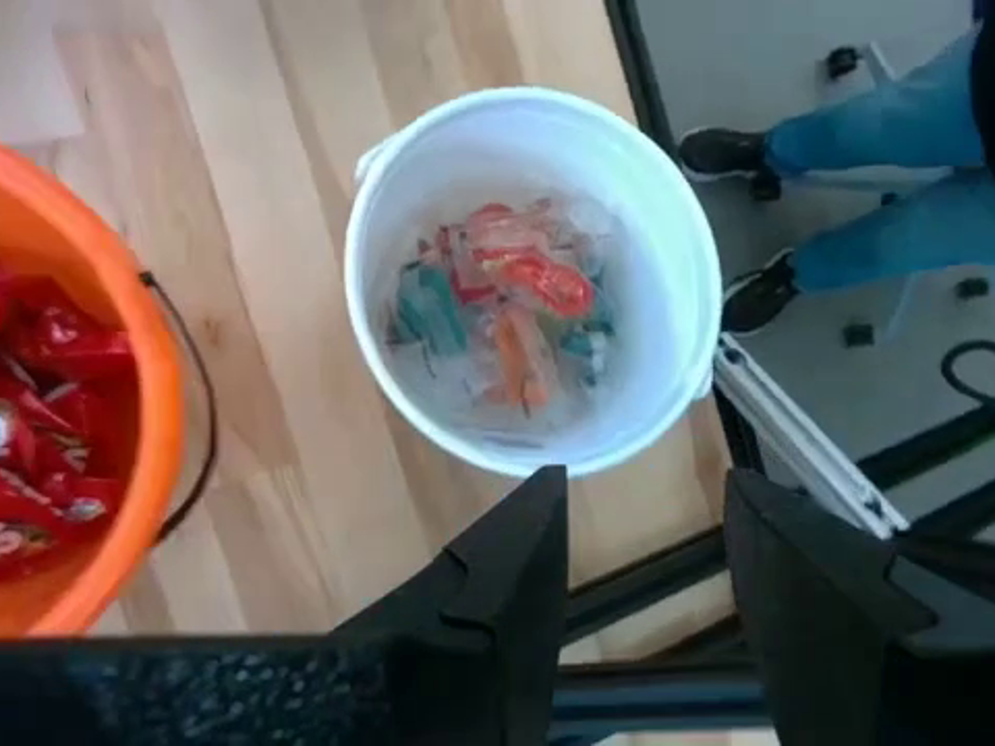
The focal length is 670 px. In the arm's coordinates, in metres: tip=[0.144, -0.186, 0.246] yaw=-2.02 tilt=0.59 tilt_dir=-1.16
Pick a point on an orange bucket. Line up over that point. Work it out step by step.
Orange bucket: at (5, 204)
Spot straight below the gripper: (459, 464)
Gap right in the picture ≈ -0.132 m
Gap up in the picture ≈ 0.076 m
Picture right, in the arm's axes = (cos(yaw), sin(yaw)) = (cos(-2.02), sin(-2.02)) = (-0.434, -0.901)
Picture up, in the arm's axes = (-sin(yaw), cos(yaw)) = (0.901, -0.434)
Move = gap right · picture right + gap up · picture up = -0.132 · (-0.434, -0.901) + 0.076 · (0.901, -0.434) = (0.126, 0.086) m
Target = tip + move = (0.144, -0.186) + (0.126, 0.086) = (0.270, -0.100) m
Length of the move = √(0.126² + 0.086²) = 0.153 m
Lined up before moving (within 0.02 m)? 0.153 ≥ 0.02, so no
